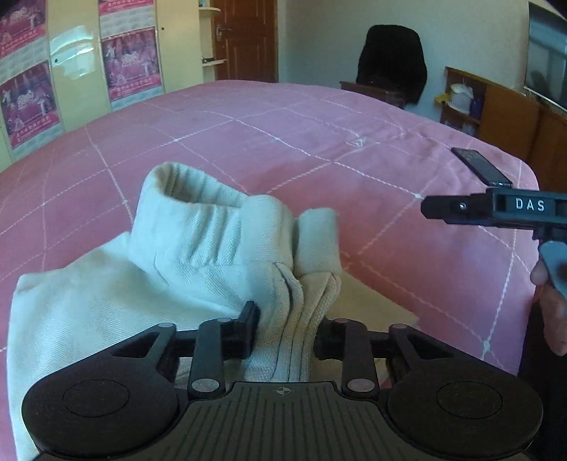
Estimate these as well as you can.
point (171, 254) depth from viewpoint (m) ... 0.151
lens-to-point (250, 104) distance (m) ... 0.662
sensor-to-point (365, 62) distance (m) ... 1.772
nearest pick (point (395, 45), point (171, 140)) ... point (171, 140)
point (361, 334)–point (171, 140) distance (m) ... 0.540
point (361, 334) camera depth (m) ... 0.091
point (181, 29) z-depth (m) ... 1.310
